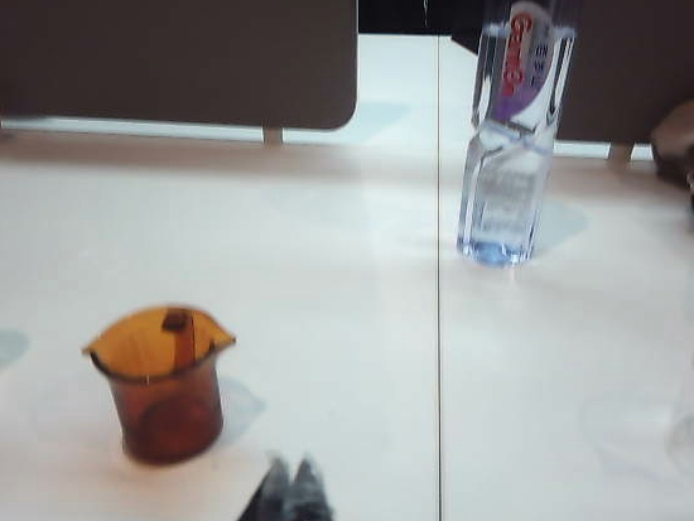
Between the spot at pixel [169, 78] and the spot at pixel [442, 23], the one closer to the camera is the spot at pixel [169, 78].
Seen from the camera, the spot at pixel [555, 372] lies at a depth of 348 millimeters.
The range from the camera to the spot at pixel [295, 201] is 558 millimeters.
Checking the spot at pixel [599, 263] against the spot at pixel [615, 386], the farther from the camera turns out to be the spot at pixel [599, 263].
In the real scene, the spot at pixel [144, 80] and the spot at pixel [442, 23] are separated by 2198 millimeters, point to point.
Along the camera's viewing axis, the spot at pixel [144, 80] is 663 millimeters out.
